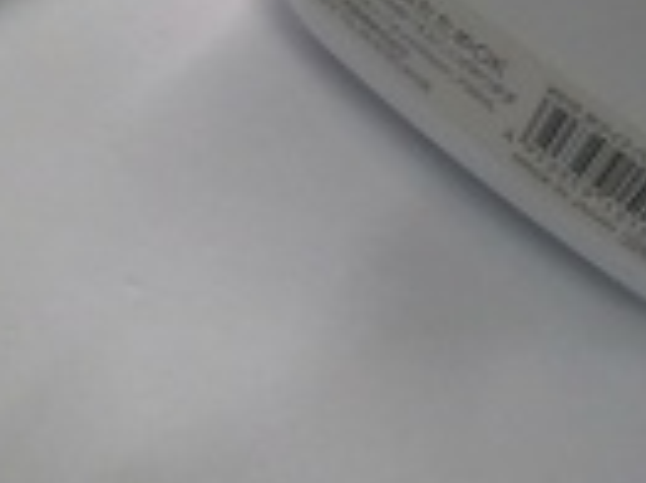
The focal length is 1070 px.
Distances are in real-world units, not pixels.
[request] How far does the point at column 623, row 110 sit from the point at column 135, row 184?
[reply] 6.8cm.
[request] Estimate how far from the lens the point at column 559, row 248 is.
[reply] 16.6cm.
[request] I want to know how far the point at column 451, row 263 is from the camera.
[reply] 16.1cm.
